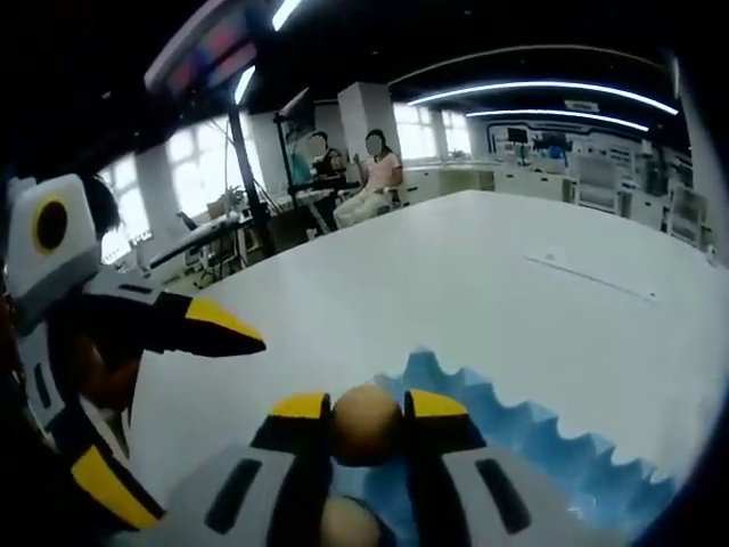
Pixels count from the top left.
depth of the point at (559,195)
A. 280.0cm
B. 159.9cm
B. 159.9cm
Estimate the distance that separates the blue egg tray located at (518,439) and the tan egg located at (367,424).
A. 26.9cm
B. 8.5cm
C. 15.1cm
B. 8.5cm
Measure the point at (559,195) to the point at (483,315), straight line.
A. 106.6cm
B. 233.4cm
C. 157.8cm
B. 233.4cm
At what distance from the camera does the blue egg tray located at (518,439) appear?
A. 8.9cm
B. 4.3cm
A. 8.9cm
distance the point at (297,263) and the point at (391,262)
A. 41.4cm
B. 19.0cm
B. 19.0cm
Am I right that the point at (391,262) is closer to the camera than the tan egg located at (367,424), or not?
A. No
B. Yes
A. No
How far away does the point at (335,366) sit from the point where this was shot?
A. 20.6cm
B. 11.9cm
A. 20.6cm
